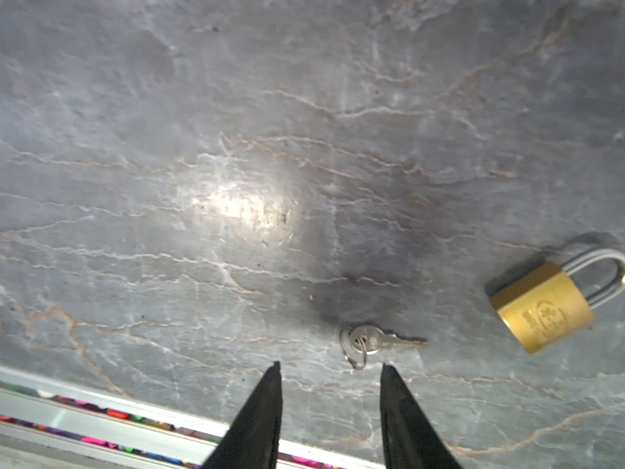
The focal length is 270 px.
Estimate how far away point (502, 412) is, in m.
0.124
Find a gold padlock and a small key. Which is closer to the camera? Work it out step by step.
Gold padlock: pixel (542, 306), depth ≈ 9.1 cm
Small key: pixel (376, 338), depth ≈ 11.4 cm
Comparison: 9.1 < 11.4
Closer: gold padlock
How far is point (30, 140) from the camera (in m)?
0.096
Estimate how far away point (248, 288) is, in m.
0.111
